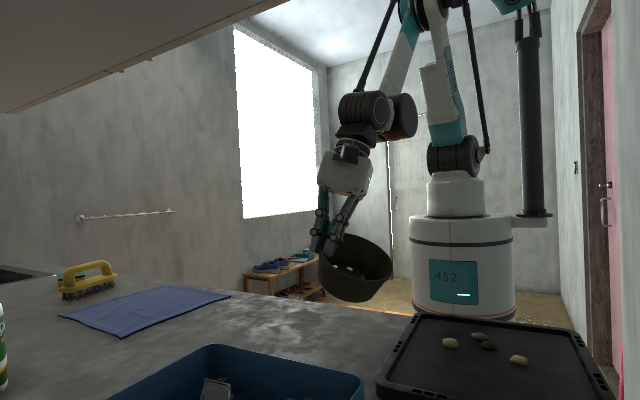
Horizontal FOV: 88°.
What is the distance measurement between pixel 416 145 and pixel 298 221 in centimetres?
173.2

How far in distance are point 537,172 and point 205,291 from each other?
947 millimetres

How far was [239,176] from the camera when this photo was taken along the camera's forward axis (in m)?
3.094

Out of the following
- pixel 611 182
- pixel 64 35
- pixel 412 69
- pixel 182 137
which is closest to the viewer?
pixel 64 35

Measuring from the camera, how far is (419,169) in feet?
13.471

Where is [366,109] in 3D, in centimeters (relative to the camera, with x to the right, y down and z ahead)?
(7.9, -15.4, 56.7)

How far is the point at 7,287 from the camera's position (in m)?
1.021

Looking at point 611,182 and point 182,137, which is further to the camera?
point 182,137

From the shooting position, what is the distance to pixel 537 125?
35.91 inches

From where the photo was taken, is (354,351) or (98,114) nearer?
(354,351)

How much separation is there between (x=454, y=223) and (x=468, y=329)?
0.409 m

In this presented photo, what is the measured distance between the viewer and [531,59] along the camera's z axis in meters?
0.909

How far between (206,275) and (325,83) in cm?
307.4

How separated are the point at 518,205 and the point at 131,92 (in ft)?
12.133

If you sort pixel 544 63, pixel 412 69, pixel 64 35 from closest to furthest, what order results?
pixel 64 35
pixel 544 63
pixel 412 69

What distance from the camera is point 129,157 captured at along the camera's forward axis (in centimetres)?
221.4

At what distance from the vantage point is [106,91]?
82.75 inches

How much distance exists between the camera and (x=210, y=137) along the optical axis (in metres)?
2.812

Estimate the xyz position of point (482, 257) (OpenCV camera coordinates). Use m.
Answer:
(0.433, 0.153, 0.884)

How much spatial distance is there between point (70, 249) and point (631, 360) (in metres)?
2.489

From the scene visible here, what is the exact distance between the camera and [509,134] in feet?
11.617

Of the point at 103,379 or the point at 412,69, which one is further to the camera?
the point at 412,69

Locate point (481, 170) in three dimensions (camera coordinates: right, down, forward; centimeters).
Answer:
(179.4, -32.8, 369.0)
